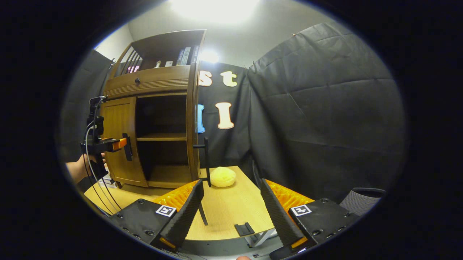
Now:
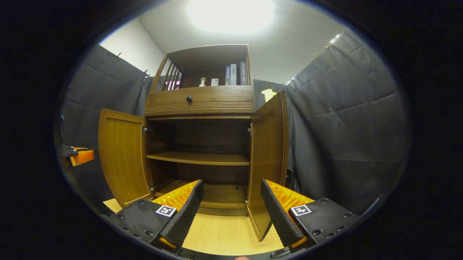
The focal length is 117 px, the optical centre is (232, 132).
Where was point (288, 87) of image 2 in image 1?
[249, 70]
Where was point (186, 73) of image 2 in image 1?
[146, 58]
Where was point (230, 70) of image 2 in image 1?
[183, 52]
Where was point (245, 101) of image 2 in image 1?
[185, 78]
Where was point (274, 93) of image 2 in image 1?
[234, 75]
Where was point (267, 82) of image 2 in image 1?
[228, 65]
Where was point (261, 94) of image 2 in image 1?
[220, 75]
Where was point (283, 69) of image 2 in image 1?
[247, 53]
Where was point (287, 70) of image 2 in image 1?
[251, 55]
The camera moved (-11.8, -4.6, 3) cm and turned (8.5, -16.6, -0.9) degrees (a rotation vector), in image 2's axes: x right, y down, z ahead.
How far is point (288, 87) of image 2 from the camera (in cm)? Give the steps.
Same point in image 1: (249, 70)
Lens distortion: too large to triangulate
Estimated depth ≈ 136.0 cm
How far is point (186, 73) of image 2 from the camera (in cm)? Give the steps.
Same point in image 1: (146, 58)
Lens distortion: too large to triangulate
Estimated depth ≈ 85.4 cm
